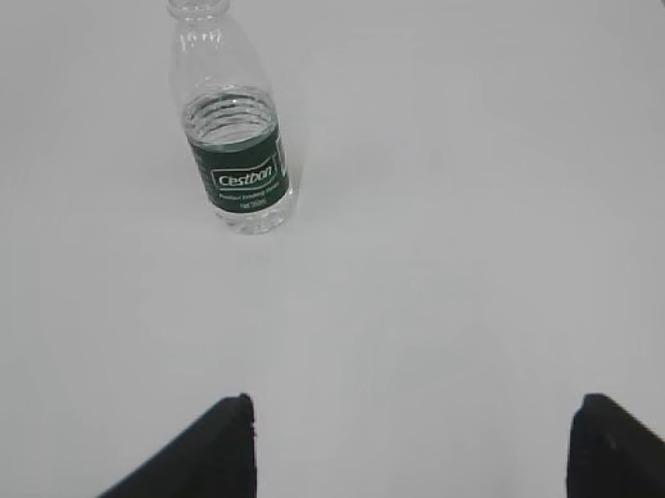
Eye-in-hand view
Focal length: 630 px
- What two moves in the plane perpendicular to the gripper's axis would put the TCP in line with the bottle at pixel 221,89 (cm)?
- 9.7 centimeters left and 2.7 centimeters up
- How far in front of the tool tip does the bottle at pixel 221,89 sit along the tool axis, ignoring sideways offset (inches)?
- 10.4 inches
